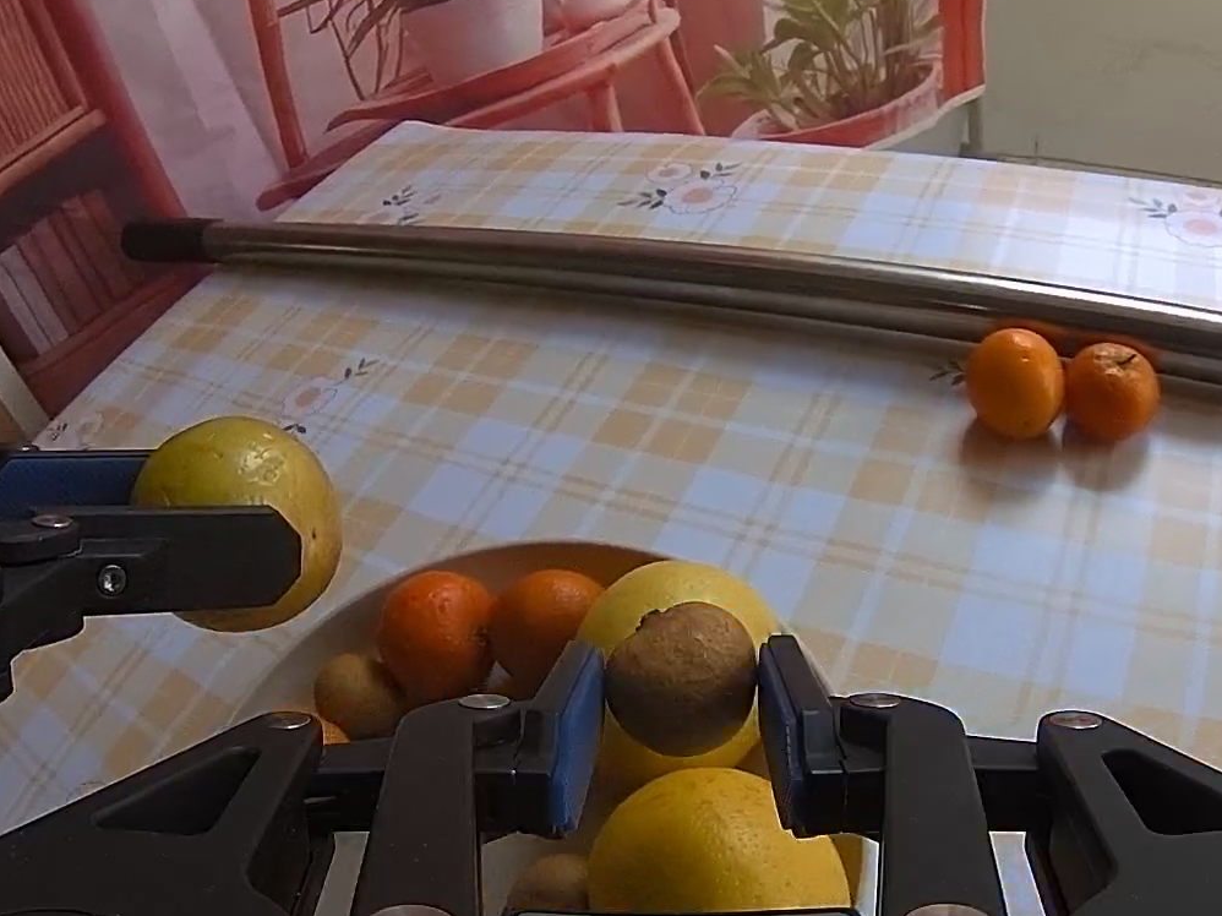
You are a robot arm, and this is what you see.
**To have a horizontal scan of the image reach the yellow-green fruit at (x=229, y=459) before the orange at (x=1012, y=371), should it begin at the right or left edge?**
Left.

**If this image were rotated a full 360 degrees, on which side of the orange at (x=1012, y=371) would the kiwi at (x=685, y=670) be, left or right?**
Left.

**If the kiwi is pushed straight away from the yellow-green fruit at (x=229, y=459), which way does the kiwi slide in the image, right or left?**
Right.

